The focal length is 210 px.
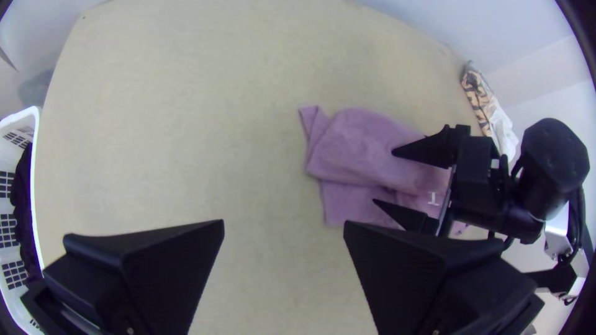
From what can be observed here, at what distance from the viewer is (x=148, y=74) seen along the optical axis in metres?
0.23

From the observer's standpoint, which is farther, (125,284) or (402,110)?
(402,110)

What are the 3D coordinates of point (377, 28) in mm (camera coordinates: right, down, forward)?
(194, -294, 338)

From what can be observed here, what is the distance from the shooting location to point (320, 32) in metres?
0.30

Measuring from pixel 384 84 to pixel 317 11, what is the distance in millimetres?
181

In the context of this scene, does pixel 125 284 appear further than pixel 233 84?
No

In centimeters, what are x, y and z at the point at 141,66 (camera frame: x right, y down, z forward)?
(-20.0, -14.9, 22.9)

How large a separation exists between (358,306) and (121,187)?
14.78 inches

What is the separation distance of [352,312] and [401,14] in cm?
66.5

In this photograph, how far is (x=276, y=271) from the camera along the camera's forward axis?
249 mm

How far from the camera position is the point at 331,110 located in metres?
0.29

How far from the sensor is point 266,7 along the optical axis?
283 mm

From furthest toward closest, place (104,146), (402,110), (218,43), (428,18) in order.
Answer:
1. (428,18)
2. (402,110)
3. (218,43)
4. (104,146)

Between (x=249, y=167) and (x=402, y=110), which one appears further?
(x=402, y=110)

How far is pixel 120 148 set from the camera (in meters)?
0.22

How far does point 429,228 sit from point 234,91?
0.909ft

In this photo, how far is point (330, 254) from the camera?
26.7 centimetres

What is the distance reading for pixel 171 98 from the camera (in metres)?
0.24

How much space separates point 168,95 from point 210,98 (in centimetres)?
5.8

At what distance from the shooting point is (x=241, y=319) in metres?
0.23

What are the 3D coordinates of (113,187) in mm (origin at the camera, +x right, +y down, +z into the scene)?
(-214, 20, 209)

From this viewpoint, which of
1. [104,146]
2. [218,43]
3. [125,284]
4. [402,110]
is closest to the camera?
[125,284]

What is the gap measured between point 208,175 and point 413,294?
9.14 inches
